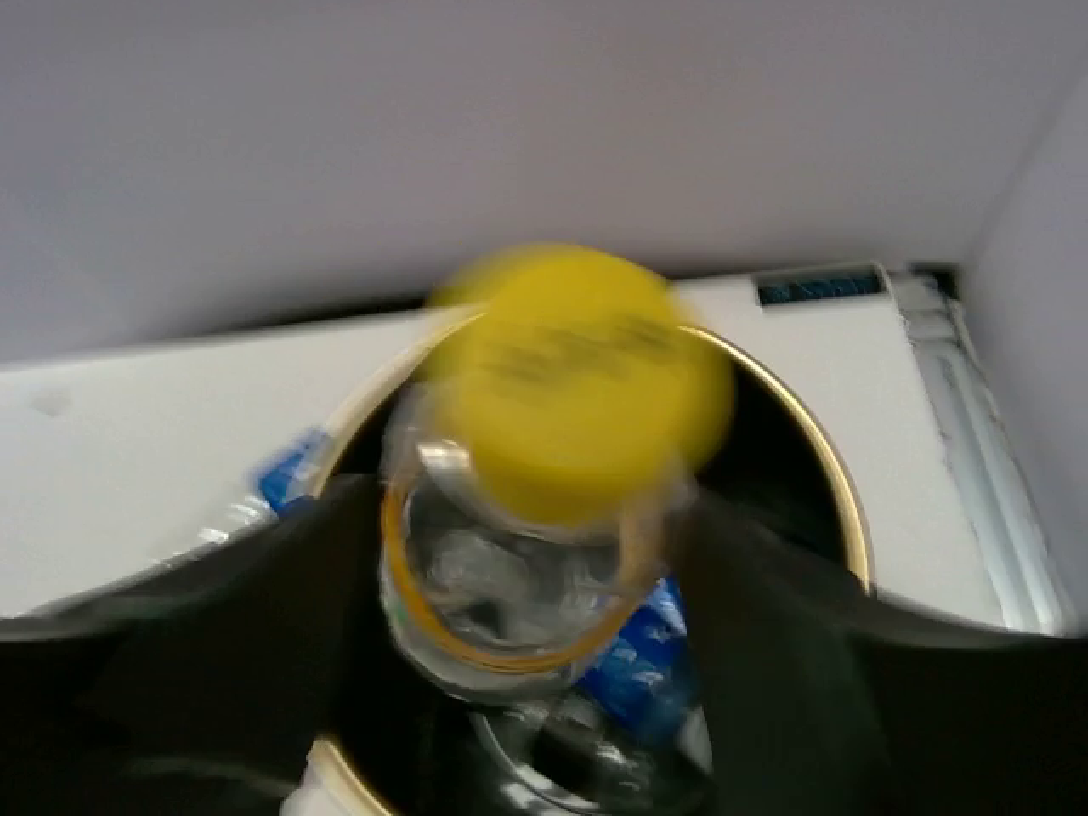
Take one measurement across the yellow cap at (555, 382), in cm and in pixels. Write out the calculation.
Physical span ≈ 5.0 cm
Edge pixels: (462, 441), (678, 306)
Span in pixels = √((678 - 462)² + (441 - 306)²) = 255 px
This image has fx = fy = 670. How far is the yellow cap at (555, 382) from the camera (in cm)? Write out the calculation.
Depth = focal length · physical span / span in pixels = 670 · 5.0 / 255 = 13.1 cm
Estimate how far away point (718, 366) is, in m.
0.282
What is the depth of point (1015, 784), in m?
0.041
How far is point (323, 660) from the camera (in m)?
0.114
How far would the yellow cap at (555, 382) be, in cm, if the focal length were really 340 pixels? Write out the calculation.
Depth = focal length · physical span / span in pixels = 340 · 5.0 / 255 = 6.7 cm
